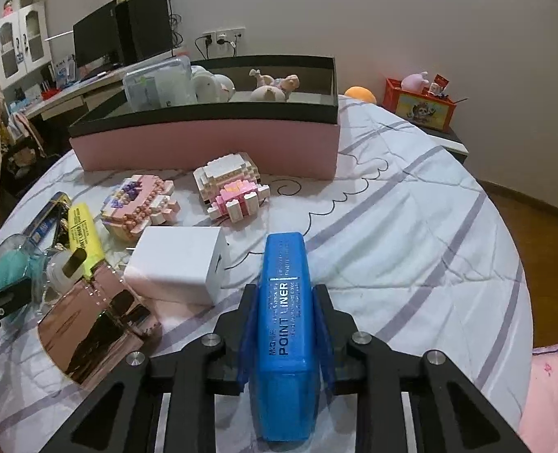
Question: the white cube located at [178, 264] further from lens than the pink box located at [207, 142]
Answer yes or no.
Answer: No.

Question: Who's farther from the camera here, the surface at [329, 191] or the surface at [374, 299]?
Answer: The surface at [329, 191] sits farther back.

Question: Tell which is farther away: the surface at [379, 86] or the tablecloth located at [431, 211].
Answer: Probably the surface at [379, 86].

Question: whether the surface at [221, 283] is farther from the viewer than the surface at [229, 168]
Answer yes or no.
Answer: No.

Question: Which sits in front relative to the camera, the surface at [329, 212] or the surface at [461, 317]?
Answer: The surface at [461, 317] is closer.

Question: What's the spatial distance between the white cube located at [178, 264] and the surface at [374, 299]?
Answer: About 3.9 in, straight-line.

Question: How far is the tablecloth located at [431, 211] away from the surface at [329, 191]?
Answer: Around 3.1 in.

